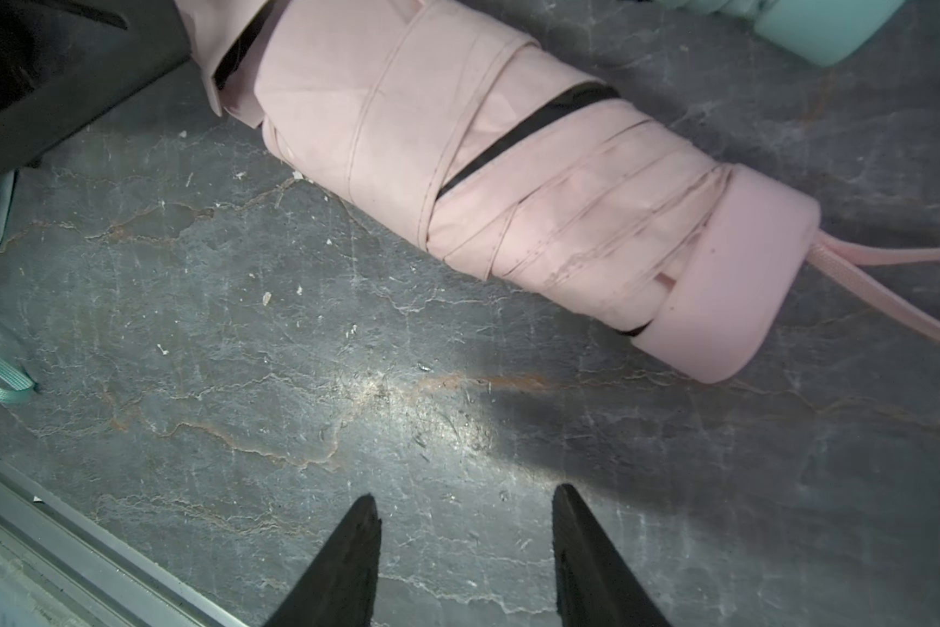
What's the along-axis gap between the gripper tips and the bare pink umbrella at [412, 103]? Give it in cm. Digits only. 5.4
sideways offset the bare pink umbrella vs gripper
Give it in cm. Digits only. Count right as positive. -1.5
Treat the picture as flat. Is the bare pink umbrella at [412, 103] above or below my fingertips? above
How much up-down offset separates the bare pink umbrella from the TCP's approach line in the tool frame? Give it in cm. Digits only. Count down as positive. -9.2
